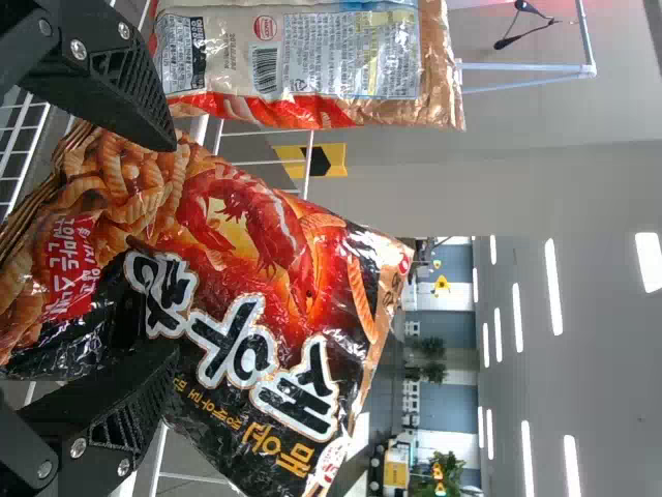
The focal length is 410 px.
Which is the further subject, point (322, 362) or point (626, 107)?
point (626, 107)

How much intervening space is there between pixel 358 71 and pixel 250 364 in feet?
0.605

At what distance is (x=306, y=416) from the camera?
0.193 m

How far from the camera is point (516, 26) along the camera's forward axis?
1490 millimetres

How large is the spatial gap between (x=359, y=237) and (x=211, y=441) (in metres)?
0.125

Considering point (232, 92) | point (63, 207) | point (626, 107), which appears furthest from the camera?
point (626, 107)

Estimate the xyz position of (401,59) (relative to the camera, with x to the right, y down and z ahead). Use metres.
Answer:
(0.042, -0.117, 0.255)

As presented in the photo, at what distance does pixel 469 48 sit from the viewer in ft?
4.923

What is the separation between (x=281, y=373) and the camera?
0.192 m

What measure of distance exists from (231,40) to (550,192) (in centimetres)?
151.0

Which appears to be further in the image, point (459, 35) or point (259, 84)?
point (459, 35)

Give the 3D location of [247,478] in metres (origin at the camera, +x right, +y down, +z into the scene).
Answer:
(-0.041, 0.108, 0.188)

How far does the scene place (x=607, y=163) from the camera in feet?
4.386

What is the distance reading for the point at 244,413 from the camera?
0.188m

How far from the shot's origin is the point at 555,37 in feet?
4.683

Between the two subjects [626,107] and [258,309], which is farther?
[626,107]

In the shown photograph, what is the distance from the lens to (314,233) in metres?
0.210

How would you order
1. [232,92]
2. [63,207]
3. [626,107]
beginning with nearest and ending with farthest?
1. [63,207]
2. [232,92]
3. [626,107]

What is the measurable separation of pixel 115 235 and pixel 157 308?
0.123ft

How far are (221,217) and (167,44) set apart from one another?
13.2cm

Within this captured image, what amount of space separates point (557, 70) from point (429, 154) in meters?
0.437

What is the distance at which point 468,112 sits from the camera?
140.3cm

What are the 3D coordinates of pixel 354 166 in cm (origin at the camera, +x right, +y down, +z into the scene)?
(6.7, -28.7, 146.7)
